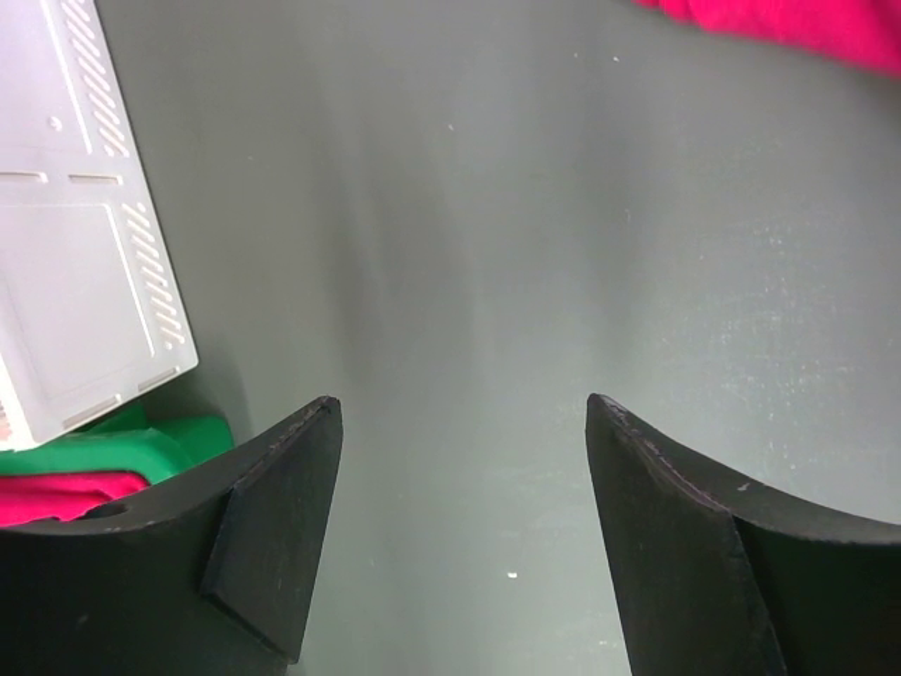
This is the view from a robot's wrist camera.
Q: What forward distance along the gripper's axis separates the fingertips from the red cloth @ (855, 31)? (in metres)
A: About 0.117 metres along the axis.
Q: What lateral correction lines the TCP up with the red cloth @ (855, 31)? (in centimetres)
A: Just about 13.2 centimetres right.
